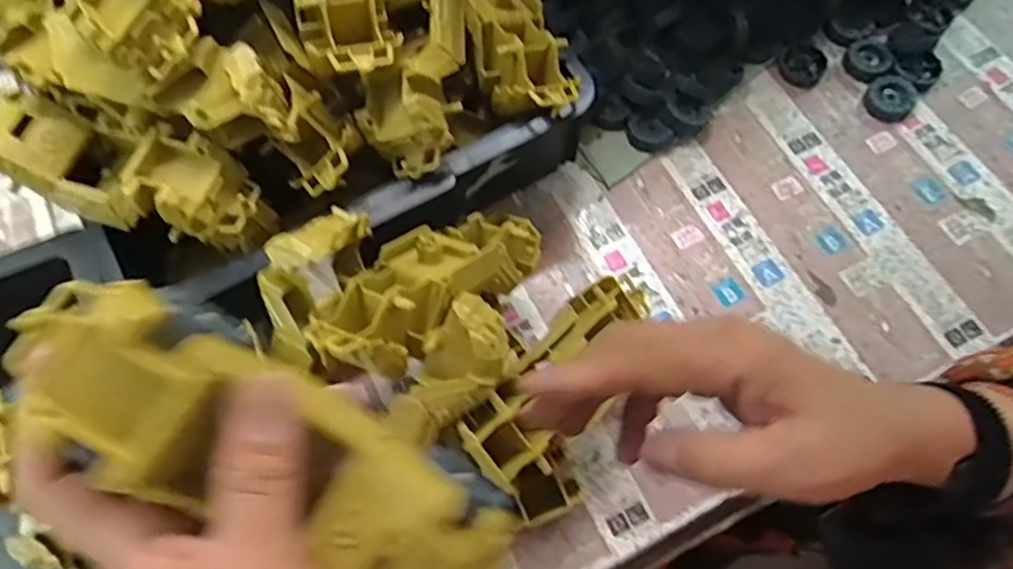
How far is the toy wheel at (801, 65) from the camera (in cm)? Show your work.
Edges: (775, 62), (827, 62)
Actual size ≈ 4.4 cm
Apparent size = 827 - 775 = 52 px
Focal length ≈ 690 px
Depth = focal length * actual size / apparent size = 690 * 4.4 / 52 = 58.4 cm
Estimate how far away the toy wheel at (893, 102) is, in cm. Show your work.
Edges: (862, 99), (917, 99)
Actual size ≈ 4.5 cm
Apparent size = 917 - 862 = 55 px
Depth = focal length * actual size / apparent size = 690 * 4.5 / 55 = 56.5 cm
